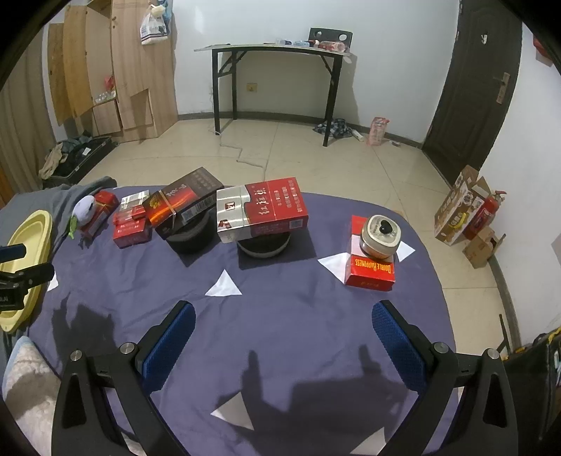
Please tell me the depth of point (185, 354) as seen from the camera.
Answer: 189 millimetres.
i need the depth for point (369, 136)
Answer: 1459 millimetres.
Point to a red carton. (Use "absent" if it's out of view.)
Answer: (261, 209)
